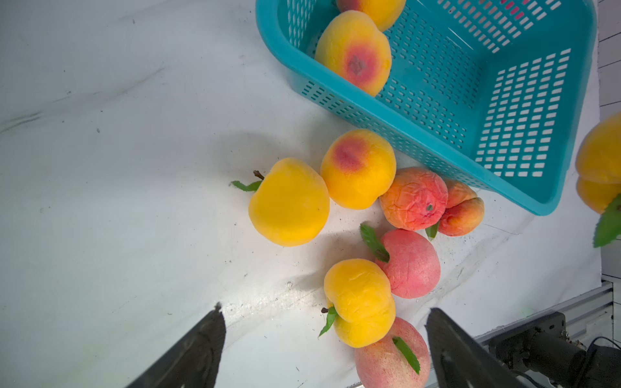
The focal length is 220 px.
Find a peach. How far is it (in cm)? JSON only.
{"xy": [352, 50], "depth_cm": 19.2}
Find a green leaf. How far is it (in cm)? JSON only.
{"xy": [397, 341], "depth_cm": 23.1}
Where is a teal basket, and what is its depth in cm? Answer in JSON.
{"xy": [477, 104], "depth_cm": 33.2}
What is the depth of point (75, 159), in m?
0.186
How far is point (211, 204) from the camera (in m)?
0.222
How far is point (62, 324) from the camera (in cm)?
18.5
